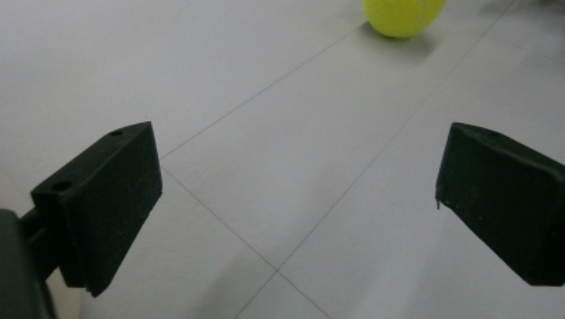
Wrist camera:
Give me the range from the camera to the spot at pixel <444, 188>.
3.5in
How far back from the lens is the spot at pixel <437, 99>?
8.9in
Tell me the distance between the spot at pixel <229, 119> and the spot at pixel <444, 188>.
5.4in
